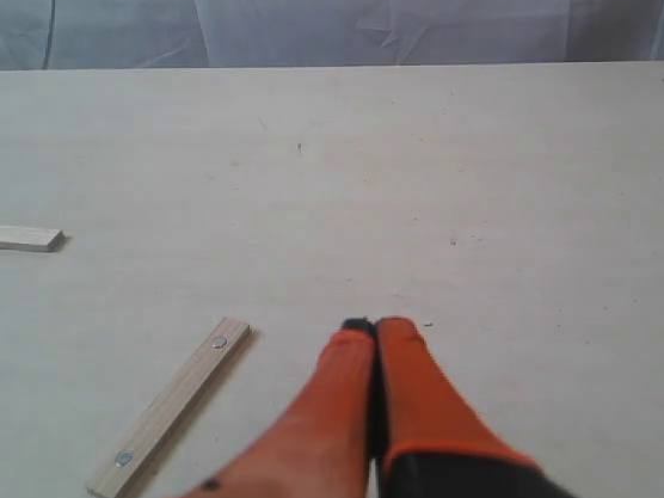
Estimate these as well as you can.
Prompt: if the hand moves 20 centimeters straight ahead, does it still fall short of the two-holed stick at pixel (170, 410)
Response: no

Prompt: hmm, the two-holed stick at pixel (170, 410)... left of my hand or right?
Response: left

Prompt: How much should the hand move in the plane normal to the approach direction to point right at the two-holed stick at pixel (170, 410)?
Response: 10.5 centimeters left / 13.2 centimeters down

